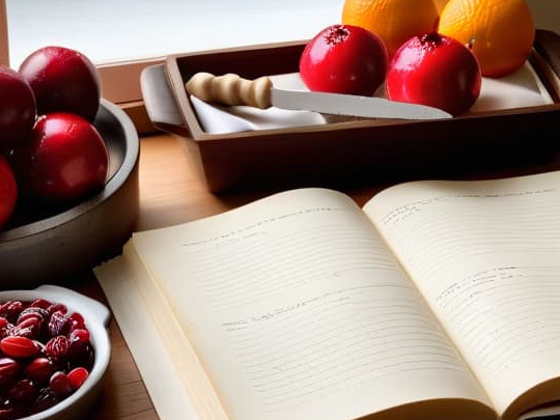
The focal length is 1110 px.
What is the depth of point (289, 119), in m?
1.10
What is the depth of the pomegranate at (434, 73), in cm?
108.1
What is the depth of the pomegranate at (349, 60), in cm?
112.1
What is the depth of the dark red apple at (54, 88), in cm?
102.8
